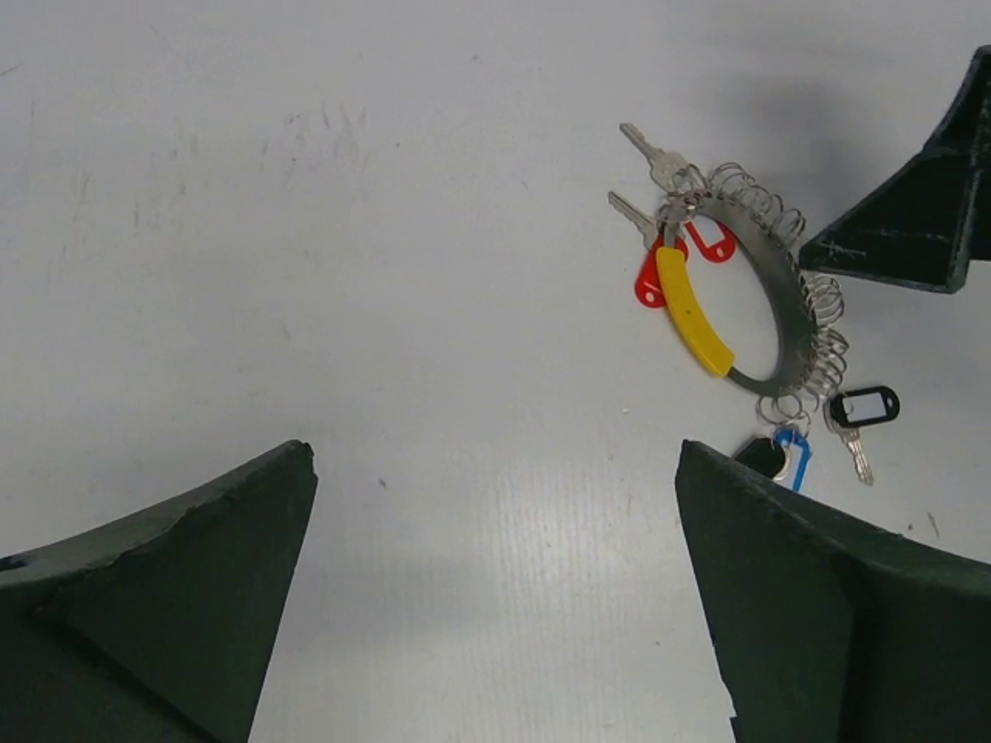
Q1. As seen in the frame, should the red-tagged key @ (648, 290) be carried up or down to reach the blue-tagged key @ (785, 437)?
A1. Down

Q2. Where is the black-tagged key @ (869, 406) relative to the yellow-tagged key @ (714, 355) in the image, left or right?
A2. Right

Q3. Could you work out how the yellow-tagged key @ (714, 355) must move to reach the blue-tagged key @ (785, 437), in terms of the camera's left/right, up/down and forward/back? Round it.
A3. Right 0.04 m, then down 0.05 m, then forward 0.00 m

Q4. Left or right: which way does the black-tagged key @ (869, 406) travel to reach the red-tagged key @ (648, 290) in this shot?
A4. Left

